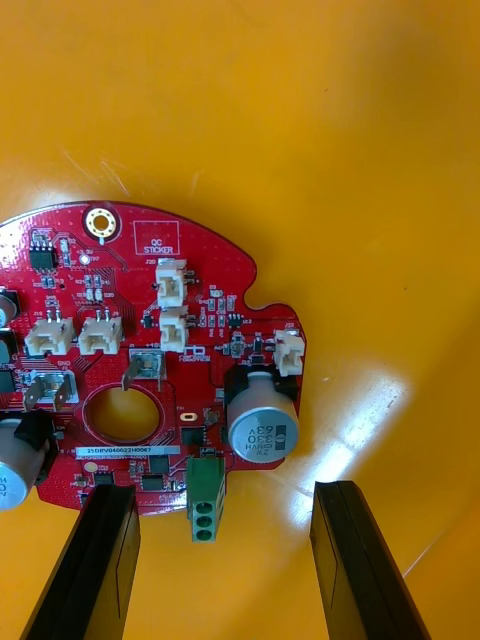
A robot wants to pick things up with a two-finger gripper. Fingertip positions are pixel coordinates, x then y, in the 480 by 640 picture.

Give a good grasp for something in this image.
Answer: [[68, 273], [88, 383]]

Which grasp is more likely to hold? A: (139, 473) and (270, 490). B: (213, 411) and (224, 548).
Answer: A

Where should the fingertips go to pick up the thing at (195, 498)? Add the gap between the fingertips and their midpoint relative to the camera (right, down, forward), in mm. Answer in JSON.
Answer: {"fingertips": [[148, 488], [260, 487]], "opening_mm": 31, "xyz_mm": [-7, 49, 109]}

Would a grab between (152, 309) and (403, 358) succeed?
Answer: No

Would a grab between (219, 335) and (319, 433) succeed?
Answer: Yes

